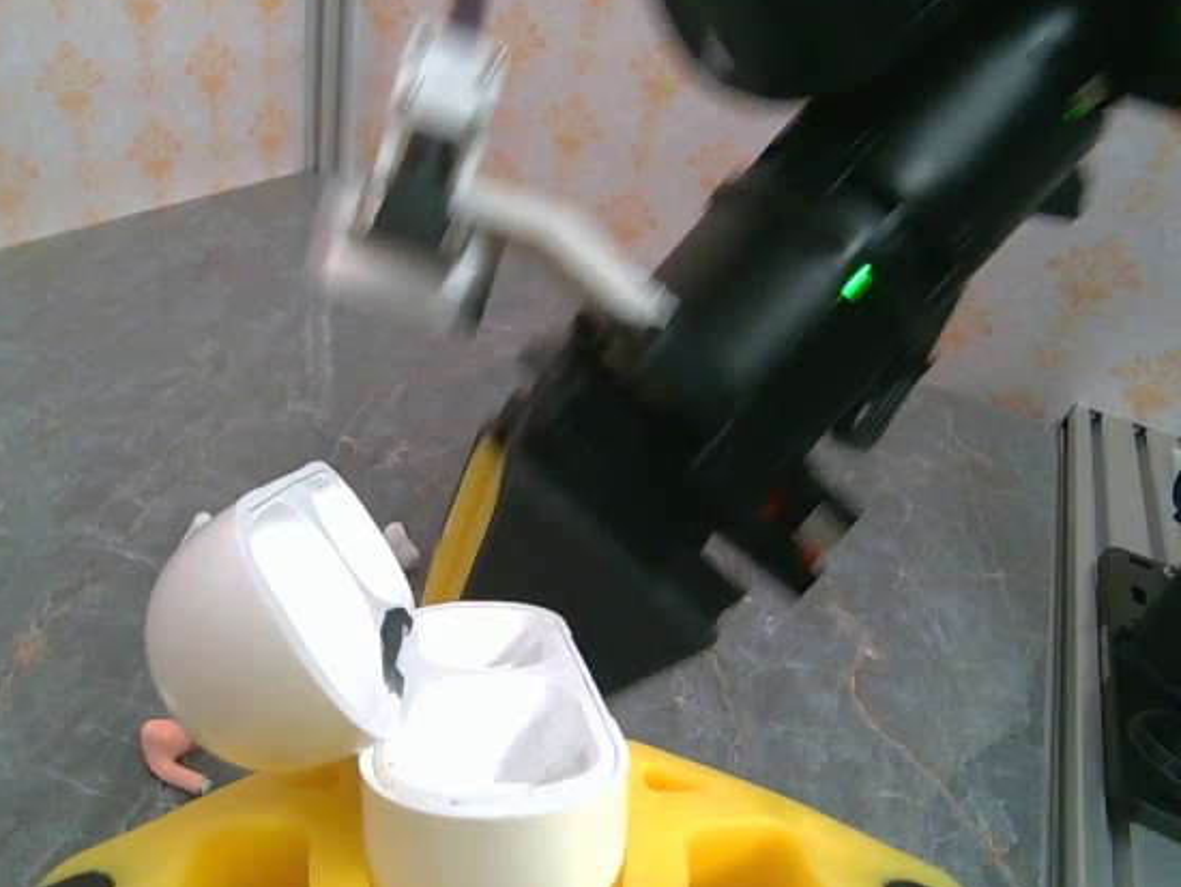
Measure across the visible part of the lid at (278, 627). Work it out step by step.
Real span ≈ 2.0 cm
Edges: (222, 514), (343, 757)
Span in pixels = √((343 - 222)² + (757 - 514)²) = 271 px
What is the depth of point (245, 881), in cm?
6.9
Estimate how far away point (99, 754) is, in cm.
29.1
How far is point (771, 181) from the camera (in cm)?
18.7
